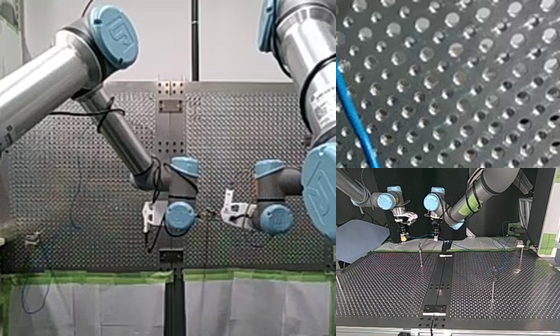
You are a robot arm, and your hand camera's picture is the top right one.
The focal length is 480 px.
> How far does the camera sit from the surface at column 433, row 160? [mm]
358 mm
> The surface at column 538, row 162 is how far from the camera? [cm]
35.6 cm
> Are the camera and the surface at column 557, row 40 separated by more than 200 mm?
yes
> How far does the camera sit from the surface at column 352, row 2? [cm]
32.5 cm
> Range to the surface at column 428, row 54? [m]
0.336 m
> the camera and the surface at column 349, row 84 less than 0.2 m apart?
no
